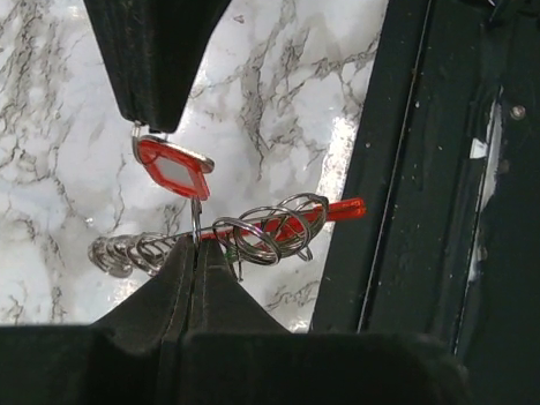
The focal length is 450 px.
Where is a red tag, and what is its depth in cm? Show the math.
Pixel: (178, 169)
Edges: (138, 154), (205, 181)
Apparent size = √((205 - 138)² + (181 - 154)²) = 72 px
Real size ≈ 2.2 cm
Depth = focal length × real size / apparent size = 450 × 2.2 / 72 = 13.8 cm
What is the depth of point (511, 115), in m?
0.338
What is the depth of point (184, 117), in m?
0.332
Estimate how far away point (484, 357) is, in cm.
30.5
